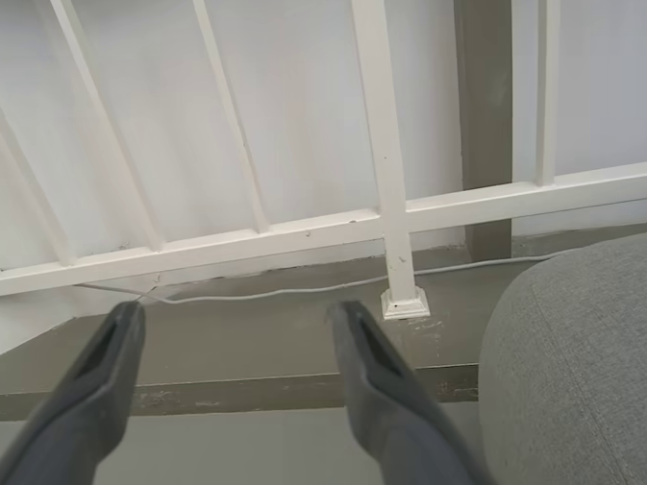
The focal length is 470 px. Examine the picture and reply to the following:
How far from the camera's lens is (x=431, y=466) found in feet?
0.24

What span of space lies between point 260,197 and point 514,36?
1.513ft

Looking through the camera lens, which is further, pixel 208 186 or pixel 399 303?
pixel 208 186

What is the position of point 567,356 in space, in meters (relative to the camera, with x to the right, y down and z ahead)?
(0.163, 0.079, 0.354)

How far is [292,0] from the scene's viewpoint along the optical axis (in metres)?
0.84

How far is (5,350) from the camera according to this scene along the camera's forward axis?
0.92 m

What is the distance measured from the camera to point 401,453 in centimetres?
7.6

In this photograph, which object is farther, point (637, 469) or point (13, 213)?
point (13, 213)

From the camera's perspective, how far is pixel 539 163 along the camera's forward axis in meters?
0.71

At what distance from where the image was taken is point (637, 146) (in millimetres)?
904

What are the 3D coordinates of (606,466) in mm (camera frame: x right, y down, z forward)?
(153, 123, 282)

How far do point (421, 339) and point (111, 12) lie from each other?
2.593ft

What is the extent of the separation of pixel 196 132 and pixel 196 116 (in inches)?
1.20

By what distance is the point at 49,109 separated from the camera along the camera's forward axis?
914mm

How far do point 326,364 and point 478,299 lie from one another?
0.879ft

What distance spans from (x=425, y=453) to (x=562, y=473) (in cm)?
28.4

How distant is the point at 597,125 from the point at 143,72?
0.80 m

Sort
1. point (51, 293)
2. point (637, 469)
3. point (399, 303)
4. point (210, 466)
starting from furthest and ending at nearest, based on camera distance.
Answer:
point (51, 293) > point (399, 303) > point (210, 466) > point (637, 469)

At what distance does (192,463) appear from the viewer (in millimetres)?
680

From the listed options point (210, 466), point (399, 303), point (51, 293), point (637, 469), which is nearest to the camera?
point (637, 469)

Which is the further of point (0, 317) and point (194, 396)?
point (0, 317)

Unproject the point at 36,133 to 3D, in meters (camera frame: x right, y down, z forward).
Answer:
(-0.617, -0.241, 0.934)

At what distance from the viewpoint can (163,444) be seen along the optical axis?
722 millimetres
